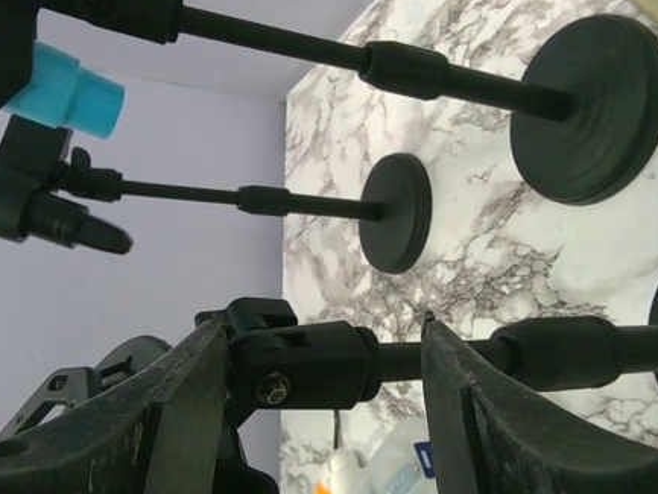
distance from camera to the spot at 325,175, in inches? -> That's 28 in.
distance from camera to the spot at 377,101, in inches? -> Depth: 24 in.
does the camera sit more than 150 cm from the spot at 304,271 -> No.
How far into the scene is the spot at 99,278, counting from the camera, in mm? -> It's roughly 779 mm from the lens.
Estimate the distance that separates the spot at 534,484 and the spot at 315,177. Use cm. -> About 69 cm, straight-line.
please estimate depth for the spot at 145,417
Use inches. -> About 4 in.
